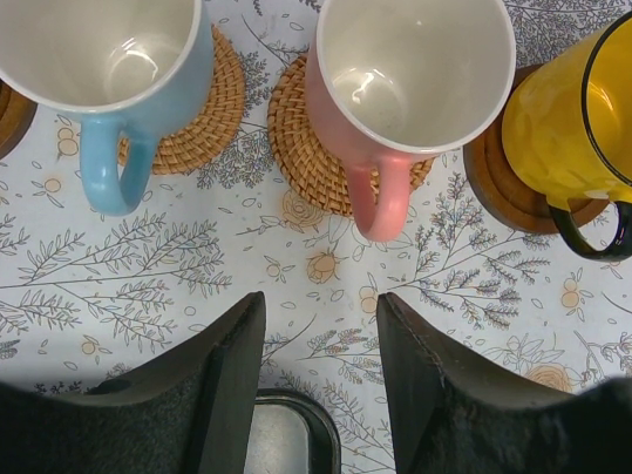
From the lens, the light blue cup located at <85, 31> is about 9.0 inches away.
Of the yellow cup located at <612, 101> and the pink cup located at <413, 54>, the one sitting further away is the yellow cup.
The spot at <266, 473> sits 11.0 inches from the camera.
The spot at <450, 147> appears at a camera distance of 7.1 inches.
